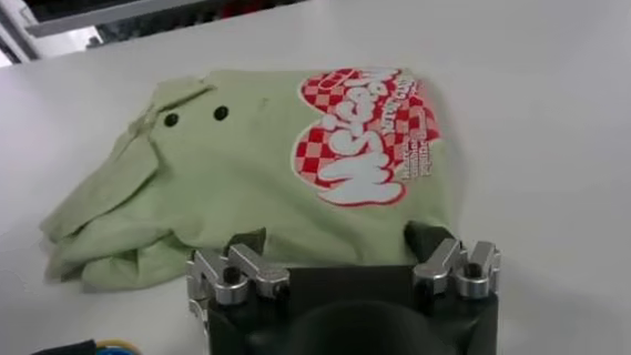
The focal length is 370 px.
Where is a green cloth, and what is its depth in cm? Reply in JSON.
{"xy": [274, 152], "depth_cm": 27.6}
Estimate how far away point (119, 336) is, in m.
0.230
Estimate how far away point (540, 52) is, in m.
0.351
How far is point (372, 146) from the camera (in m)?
0.263
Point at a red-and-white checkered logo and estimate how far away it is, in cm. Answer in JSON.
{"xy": [373, 135], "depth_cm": 26.7}
